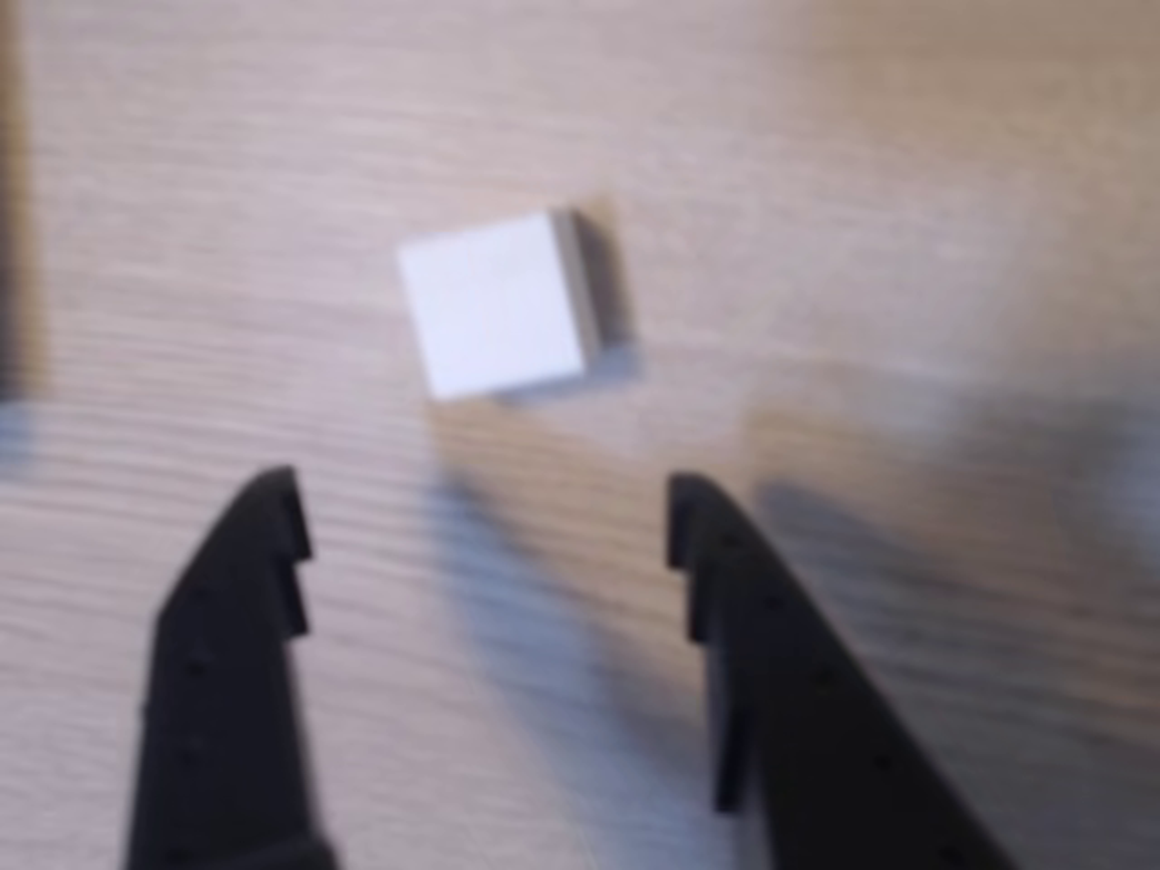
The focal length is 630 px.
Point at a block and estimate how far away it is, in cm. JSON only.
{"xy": [497, 290], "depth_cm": 11.8}
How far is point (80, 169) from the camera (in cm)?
14.4
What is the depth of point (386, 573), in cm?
14.9
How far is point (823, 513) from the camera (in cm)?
13.4
